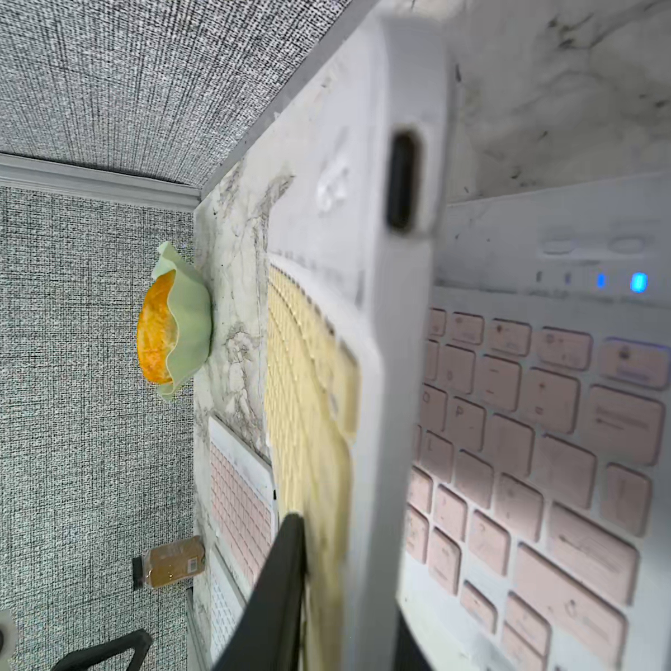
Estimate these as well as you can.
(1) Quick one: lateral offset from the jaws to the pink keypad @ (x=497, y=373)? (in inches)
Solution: 2.1in right.
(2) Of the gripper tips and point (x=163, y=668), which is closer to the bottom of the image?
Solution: Point (x=163, y=668).
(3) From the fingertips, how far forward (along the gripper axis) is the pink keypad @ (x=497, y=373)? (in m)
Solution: 0.039m.
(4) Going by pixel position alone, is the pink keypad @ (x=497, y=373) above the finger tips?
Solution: Yes.
